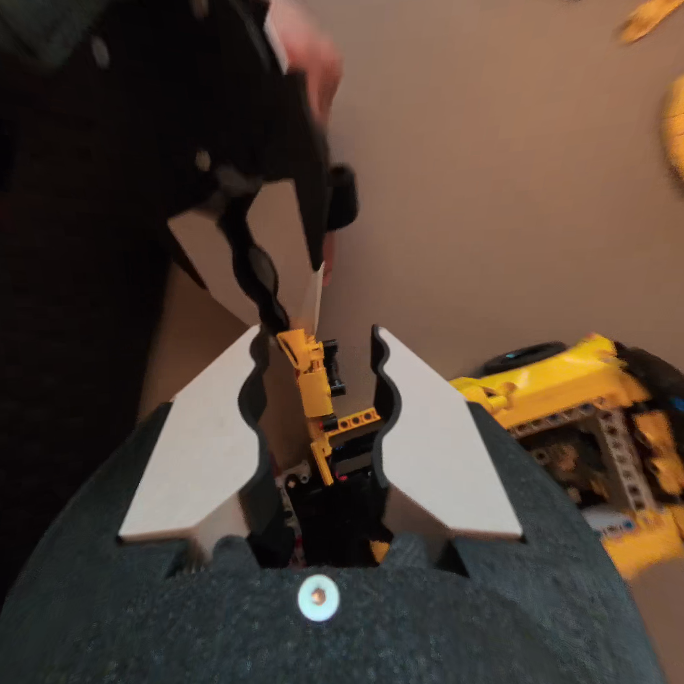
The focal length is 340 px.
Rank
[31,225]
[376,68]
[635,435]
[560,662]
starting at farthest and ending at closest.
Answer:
1. [376,68]
2. [31,225]
3. [635,435]
4. [560,662]

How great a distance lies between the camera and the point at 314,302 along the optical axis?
17.6 cm

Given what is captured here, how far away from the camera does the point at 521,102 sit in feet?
0.756

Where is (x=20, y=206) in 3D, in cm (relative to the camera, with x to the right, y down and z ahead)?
(-19.7, -8.1, 20.2)

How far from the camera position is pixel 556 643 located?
4.4 centimetres

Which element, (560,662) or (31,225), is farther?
(31,225)

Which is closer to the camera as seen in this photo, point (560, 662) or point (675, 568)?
point (560, 662)

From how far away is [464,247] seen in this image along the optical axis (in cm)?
22.7

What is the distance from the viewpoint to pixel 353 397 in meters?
0.222

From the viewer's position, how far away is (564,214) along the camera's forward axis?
0.229 meters

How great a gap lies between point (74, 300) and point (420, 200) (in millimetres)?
226

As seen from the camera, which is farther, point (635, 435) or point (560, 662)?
point (635, 435)

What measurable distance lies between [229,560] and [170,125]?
0.481 ft

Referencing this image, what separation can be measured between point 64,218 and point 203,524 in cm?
23.0

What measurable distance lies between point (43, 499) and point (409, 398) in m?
0.244

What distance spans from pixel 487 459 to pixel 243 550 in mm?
55

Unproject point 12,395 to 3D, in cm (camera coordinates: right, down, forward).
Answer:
(-20.6, 3.4, 19.7)

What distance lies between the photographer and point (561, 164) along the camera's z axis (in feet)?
0.753

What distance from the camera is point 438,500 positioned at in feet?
0.217

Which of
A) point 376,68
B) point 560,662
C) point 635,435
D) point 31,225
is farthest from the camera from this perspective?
point 376,68

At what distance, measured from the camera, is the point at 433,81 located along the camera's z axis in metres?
0.230

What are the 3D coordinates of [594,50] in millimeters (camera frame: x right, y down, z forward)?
(154, -177, 232)

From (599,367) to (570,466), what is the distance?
0.187ft
